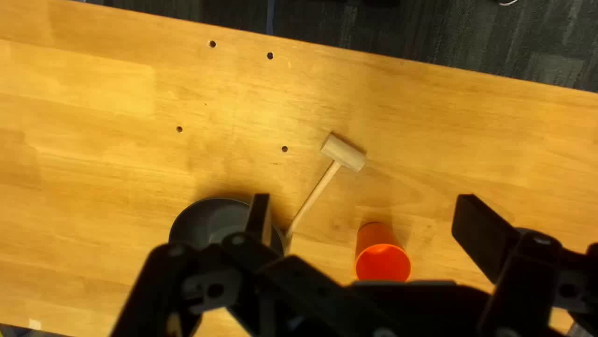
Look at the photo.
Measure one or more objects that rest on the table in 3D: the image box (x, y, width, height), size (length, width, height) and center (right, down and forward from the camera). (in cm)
- wooden mallet: [286, 133, 80, 106]; [16.9, 6.1, 2.9]; [2.9, 3.3, 50.9] cm

